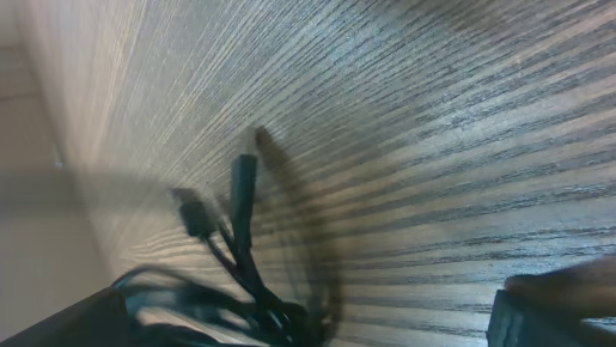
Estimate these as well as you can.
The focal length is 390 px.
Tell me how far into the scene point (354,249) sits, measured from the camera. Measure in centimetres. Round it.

I'd estimate 14 cm.

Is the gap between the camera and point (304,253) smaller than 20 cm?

yes

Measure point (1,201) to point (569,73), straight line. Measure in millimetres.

Somewhere around 928 mm.

